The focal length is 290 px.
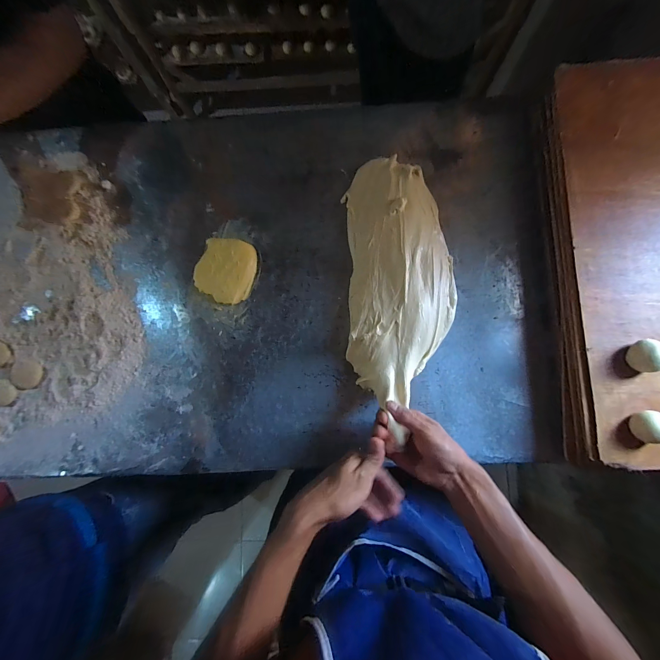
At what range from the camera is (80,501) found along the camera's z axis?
48.1 centimetres

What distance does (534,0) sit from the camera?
117.8 cm

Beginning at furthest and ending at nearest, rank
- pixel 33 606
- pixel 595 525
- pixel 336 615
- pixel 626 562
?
pixel 595 525
pixel 626 562
pixel 33 606
pixel 336 615

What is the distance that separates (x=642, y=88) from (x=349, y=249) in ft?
1.732

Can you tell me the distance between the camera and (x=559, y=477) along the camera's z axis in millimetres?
1066

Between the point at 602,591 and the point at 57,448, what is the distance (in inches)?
60.80

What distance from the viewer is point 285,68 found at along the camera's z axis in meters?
1.340

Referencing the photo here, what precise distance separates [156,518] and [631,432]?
0.802m

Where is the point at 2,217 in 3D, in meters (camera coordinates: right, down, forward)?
(-0.617, -0.211, 0.539)

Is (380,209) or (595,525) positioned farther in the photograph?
(595,525)

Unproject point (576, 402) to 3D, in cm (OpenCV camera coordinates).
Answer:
(35.8, 10.5, 41.5)

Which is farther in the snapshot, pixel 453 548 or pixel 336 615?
pixel 453 548

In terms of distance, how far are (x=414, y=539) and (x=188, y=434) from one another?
379 mm

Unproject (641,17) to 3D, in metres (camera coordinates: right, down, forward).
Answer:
(0.814, -0.818, 0.748)

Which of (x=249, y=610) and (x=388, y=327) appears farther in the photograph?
(x=388, y=327)

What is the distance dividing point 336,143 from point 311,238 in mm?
182

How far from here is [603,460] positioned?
382 mm

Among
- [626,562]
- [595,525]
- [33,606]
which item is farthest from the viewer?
[595,525]

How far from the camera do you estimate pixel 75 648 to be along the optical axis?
0.410m

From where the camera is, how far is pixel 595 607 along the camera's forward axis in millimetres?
294

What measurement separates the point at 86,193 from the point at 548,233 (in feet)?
2.681

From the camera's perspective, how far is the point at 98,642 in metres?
0.439

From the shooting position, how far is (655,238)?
428mm
